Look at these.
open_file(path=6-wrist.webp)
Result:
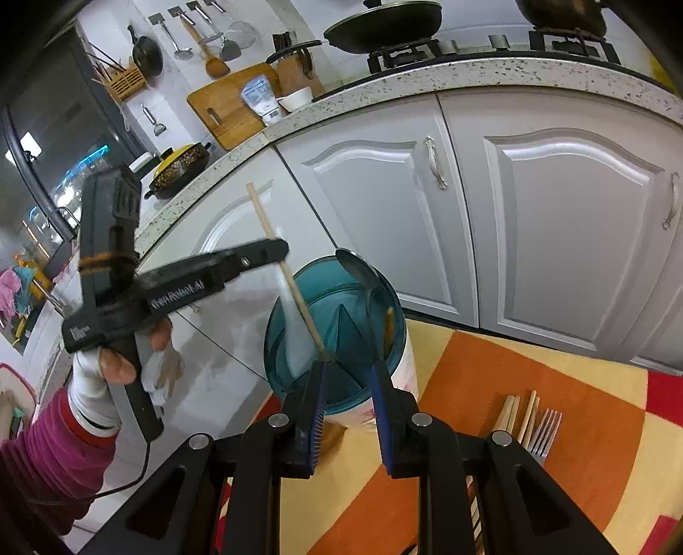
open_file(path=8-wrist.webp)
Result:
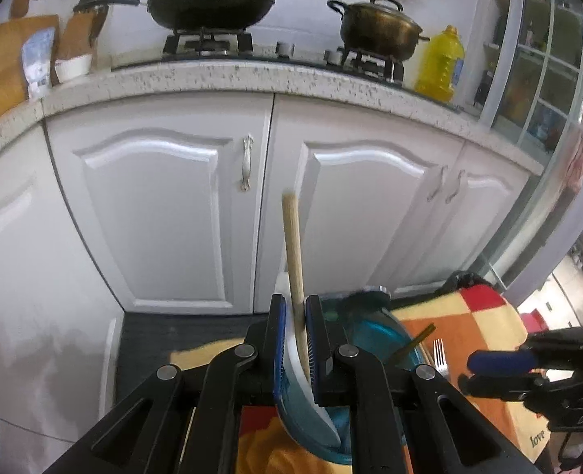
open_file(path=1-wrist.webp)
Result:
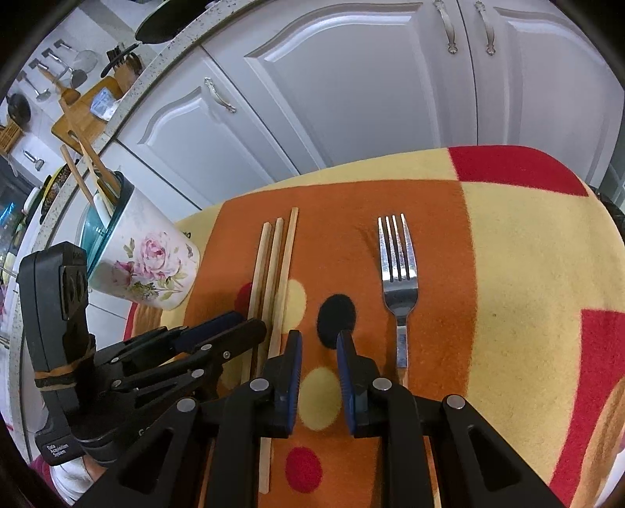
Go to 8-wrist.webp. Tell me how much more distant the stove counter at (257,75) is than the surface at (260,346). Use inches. Along the optical axis, the stove counter at (257,75) is offset behind the surface at (260,346) by 8.7 inches.
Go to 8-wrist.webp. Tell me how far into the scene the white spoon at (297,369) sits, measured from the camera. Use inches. The z-distance from the camera to the white spoon at (297,369) is 5.0 inches.
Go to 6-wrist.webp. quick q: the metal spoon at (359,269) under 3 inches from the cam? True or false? False.
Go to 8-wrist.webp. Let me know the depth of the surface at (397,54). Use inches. The surface at (397,54) appears at a camera distance of 19.6 inches.
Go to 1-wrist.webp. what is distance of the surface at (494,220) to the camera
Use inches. The depth of the surface at (494,220) is 5.1 inches.
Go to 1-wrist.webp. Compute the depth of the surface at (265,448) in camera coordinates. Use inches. The surface at (265,448) is at a depth of 5.4 inches.
